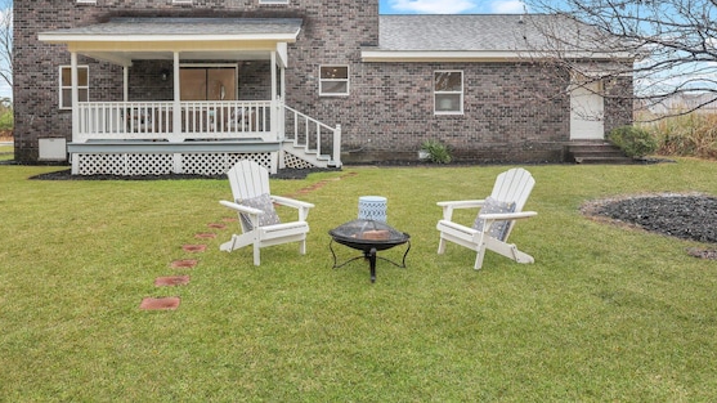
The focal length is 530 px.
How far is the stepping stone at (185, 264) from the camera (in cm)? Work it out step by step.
Opposite edges: (171, 263), (197, 263)
True size ≈ 26.0 cm
Apparent size = 197 − 171 = 26 px
Depth = focal length × true size ÷ apparent size = 530 × 26.0 ÷ 26 = 530.0 cm
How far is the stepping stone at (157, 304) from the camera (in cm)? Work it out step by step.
Opposite edges: (139, 304), (180, 303)
True size ≈ 32.5 cm
Apparent size = √((180 − 139)² + (304 − 303)²) = 41 px
Depth = focal length × true size ÷ apparent size = 530 × 32.5 ÷ 41 = 420.1 cm
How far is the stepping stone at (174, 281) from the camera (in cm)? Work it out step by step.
Opposite edges: (154, 281), (189, 280)
True size ≈ 32.3 cm
Apparent size = √((189 − 154)² + (281 − 280)²) = 35 px
Depth = focal length × true size ÷ apparent size = 530 × 32.3 ÷ 35 = 489.1 cm
